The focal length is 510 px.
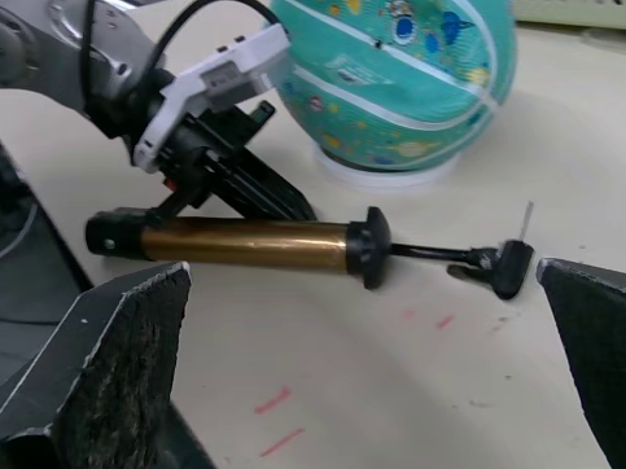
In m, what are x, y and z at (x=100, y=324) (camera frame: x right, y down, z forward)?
(-0.029, 0.012, 0.068)

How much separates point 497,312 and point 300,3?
0.795ft

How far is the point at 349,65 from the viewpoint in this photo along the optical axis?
320mm

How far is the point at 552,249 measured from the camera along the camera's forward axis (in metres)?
0.300

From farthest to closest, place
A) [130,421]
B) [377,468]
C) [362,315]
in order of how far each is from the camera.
[362,315]
[377,468]
[130,421]

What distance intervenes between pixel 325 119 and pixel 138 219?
0.132 metres

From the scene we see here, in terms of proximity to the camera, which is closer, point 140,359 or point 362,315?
point 140,359

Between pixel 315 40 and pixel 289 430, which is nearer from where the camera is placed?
pixel 289 430

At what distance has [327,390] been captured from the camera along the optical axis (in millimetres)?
243

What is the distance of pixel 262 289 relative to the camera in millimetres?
295

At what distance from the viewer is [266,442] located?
0.736 feet

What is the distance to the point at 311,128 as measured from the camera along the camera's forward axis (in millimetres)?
344

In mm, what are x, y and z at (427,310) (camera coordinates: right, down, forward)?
(62, 41, 275)

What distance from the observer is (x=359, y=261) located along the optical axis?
0.282 meters

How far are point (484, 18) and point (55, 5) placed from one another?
23.7cm

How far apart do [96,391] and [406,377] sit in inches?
7.91

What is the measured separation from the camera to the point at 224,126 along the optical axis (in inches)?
11.70

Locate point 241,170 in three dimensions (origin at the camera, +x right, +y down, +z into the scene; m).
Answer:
(-0.042, -0.038, 0.304)

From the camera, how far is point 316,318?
0.910ft

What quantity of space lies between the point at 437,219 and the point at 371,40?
122 millimetres

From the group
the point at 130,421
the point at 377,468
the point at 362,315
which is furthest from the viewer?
the point at 362,315

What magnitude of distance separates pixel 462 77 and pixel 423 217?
0.091 m

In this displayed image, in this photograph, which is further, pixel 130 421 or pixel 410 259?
pixel 410 259
